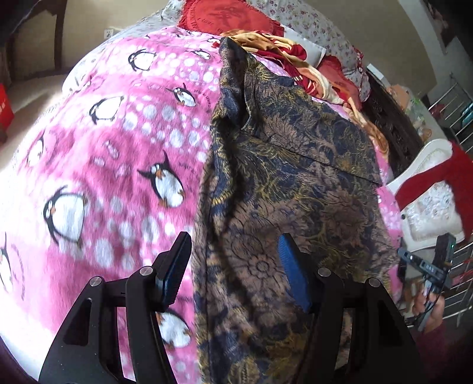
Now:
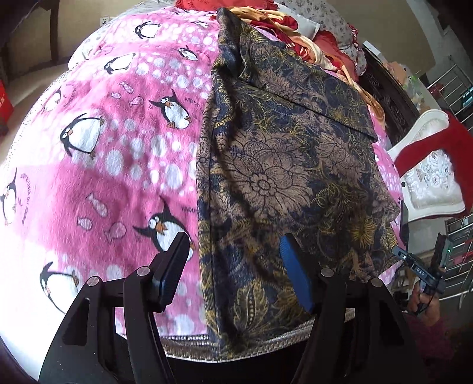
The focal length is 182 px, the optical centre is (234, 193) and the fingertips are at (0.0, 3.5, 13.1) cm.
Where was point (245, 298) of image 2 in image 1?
[238, 370]
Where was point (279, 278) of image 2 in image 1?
[271, 351]
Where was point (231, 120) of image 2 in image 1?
[231, 195]
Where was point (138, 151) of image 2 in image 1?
[128, 238]
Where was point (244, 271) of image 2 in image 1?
[238, 351]
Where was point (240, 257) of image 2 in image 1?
[235, 340]
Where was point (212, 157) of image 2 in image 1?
[209, 246]
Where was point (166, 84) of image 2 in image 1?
[158, 144]
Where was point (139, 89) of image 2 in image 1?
[126, 153]
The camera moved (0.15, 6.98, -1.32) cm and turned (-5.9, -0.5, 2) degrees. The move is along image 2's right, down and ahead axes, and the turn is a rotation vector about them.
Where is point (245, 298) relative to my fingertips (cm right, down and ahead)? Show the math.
In image 1: (238, 370)
Lens distortion: too large to triangulate
Estimated depth ≈ 14.9 cm
Right of the camera ≈ 1.0 cm
Down from the camera ≈ 9.8 cm
Offset = (right, down, depth) − fingertips = (1.0, 9.8, 14.9) − (0.0, 3.5, 13.1) = (1.0, 6.3, 1.8) cm
Would closing now pinch that exact spot? no
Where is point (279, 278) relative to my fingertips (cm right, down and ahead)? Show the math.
In image 1: (271, 351)
Lens distortion: too large to triangulate
Estimated depth ≈ 17.2 cm
Right of the camera ≈ 4.7 cm
Down from the camera ≈ 9.0 cm
Offset = (right, down, depth) − fingertips = (4.7, 9.0, 17.2) − (0.0, 3.5, 13.1) = (4.7, 5.5, 4.1) cm
Would closing now pinch that exact spot? no
